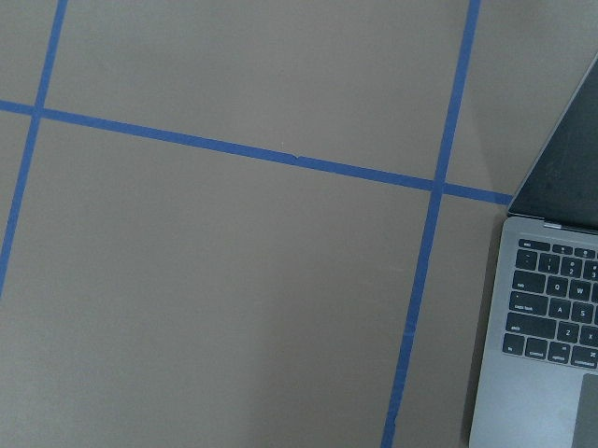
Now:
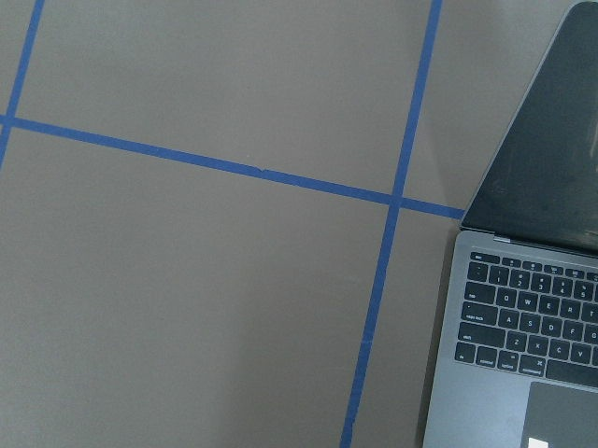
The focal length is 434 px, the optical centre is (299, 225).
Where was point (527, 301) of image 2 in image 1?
[579, 290]
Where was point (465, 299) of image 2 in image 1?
[513, 288]
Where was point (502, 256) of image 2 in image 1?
[552, 243]
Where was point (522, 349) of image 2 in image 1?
[574, 340]
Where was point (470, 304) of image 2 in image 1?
[519, 294]
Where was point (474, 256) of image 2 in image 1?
[522, 243]
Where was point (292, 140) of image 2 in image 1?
[328, 125]
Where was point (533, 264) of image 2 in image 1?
[585, 251]
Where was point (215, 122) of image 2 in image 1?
[247, 108]
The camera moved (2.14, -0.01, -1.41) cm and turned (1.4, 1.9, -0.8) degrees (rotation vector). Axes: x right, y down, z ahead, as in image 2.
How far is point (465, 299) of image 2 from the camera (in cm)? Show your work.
Match in image 1: (513, 288)
Lens distortion: small
Without the rotation = (513, 288) rotated by (-1.4, -1.9, 0.8) degrees = (495, 301)
Parallax in x = 495 − 465 = 30 px
Pixels from centre = 495 − 299 = 196 px
Depth = (focal length × move right − pixels from centre × move ahead) ÷ parallax = (434 × 2.14 − 196 × (-1.41)) ÷ 30 = (928.76 − (-276.36)) ÷ 30 = 1205.12 ÷ 30 = 40.2 cm
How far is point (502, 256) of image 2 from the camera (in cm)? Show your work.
Match in image 1: (552, 243)
Lens distortion: small
Without the rotation = (552, 243) rotated by (-1.4, -1.9, 0.8) degrees = (533, 257)
Parallax in x = 533 − 502 = 31 px
Pixels from centre = 533 − 299 = 234 px
Depth = (focal length × move right − pixels from centre × move ahead) ÷ parallax = (434 × 2.14 − 234 × (-1.41)) ÷ 31 = (928.76 − (-329.94)) ÷ 31 = 1258.7 ÷ 31 = 40.6 cm
